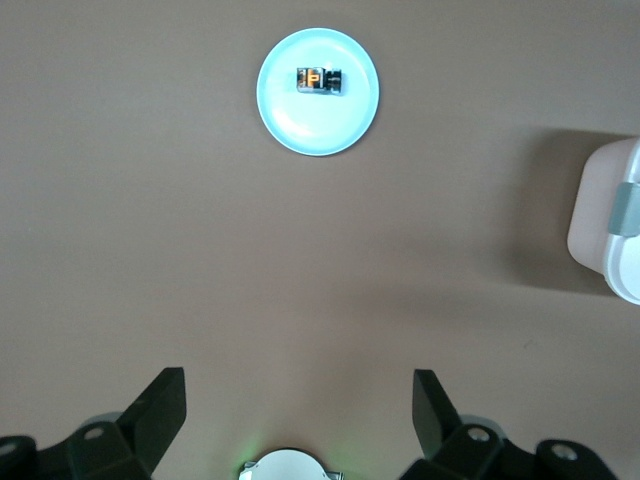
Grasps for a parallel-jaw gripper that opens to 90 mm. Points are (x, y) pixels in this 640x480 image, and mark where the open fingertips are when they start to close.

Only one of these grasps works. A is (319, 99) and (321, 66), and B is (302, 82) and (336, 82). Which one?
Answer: A

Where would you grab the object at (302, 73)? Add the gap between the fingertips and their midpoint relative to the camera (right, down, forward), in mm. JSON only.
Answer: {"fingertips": [[318, 100], [320, 64]], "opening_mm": 52, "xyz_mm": [-5, -248, 592]}

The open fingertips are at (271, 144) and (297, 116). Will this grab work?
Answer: Yes

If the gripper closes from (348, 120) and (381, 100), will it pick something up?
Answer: No

